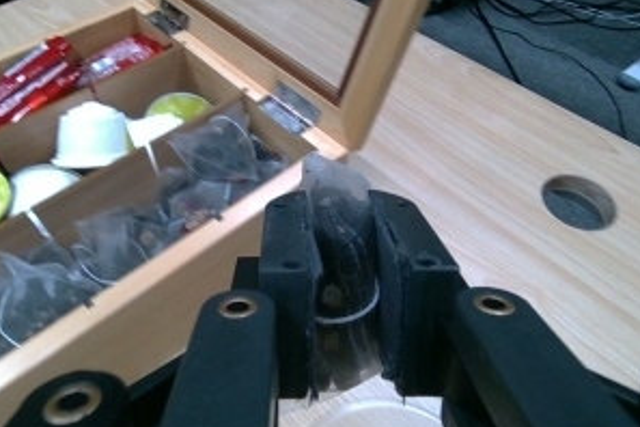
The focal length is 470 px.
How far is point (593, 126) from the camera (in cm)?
37.4
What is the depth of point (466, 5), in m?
1.689
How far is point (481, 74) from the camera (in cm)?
41.8
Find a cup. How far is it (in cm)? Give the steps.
Pixel: (93, 136)
Endpoints: (59, 134), (128, 134)
Size in the image = 128 - 59 = 69 px
Physical size: about 3.9 cm
Distance from the camera = focal length * physical size / size in the image = 470 * 3.9 / 69 = 26.6 cm
